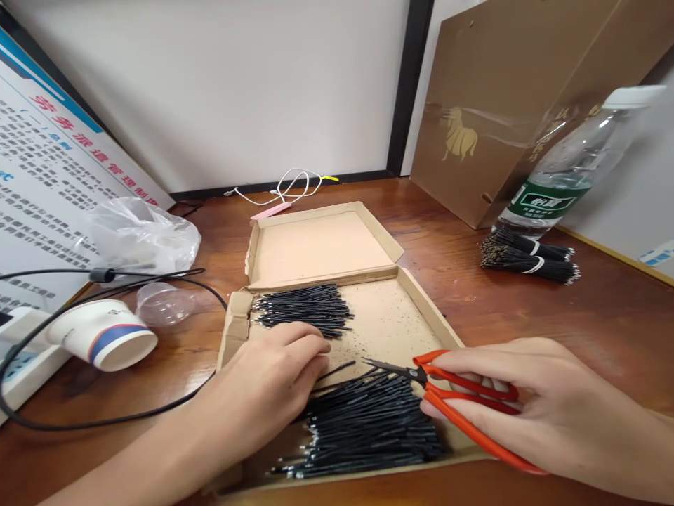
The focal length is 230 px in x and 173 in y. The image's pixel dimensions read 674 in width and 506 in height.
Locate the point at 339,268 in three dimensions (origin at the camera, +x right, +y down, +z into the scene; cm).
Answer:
(0.2, 2.9, 31.2)

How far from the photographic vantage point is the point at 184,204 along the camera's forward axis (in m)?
0.59

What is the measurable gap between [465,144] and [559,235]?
0.27 m

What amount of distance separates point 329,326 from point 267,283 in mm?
109

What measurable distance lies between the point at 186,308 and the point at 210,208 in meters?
0.39

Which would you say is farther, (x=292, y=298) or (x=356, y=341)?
(x=292, y=298)

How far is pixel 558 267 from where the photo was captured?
316 millimetres

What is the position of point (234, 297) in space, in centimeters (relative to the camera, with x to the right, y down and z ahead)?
(-12.8, 7.3, 27.0)

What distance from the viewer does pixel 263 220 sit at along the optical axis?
456 millimetres

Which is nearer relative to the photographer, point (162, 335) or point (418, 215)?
point (162, 335)

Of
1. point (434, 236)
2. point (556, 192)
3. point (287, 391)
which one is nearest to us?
point (287, 391)

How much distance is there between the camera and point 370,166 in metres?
0.61

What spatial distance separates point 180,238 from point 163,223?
5.0 centimetres

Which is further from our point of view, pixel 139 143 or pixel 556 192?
pixel 139 143

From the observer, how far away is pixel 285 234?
407mm

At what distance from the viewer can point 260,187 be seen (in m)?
0.62

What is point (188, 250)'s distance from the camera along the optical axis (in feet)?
1.17

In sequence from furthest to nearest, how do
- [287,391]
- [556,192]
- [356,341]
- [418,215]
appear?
[418,215]
[556,192]
[356,341]
[287,391]

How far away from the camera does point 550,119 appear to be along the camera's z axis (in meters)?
0.28

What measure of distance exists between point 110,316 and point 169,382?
0.12 m

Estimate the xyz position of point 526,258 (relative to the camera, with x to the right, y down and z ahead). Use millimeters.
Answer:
(231, 10, 307)

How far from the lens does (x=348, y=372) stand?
0.22 metres

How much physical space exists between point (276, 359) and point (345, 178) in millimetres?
605
